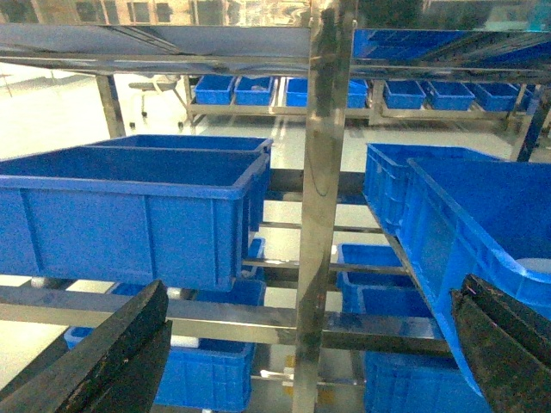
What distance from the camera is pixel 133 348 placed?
0.08 m

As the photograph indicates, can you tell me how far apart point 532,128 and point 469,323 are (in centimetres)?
116.4

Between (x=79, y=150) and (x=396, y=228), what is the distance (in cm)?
75.6

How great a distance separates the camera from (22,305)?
1.693ft

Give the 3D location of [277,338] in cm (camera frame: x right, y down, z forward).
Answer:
(-0.8, 17.9, 49.8)

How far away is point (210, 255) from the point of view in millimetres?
516

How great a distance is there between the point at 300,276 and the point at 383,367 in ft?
1.35

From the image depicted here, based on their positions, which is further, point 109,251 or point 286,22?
point 109,251

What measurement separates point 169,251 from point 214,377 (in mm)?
382

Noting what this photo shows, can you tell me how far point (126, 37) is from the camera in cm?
43.2

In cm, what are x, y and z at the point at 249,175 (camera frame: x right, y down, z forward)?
(-5.4, -6.4, 55.6)

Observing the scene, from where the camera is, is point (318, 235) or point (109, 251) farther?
point (109, 251)

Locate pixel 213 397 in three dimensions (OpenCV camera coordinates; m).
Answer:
(-0.156, 0.415, 0.779)

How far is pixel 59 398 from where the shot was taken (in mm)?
61

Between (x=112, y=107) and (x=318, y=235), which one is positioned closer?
(x=318, y=235)

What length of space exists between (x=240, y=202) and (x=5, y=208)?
14.02 inches

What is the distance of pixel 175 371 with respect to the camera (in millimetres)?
756

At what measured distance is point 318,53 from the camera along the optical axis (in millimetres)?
306

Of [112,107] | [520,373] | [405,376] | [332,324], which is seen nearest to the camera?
[520,373]

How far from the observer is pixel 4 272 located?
56.6cm

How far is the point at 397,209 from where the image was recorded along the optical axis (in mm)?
763

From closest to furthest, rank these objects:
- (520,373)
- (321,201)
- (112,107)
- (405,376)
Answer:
1. (520,373)
2. (321,201)
3. (405,376)
4. (112,107)
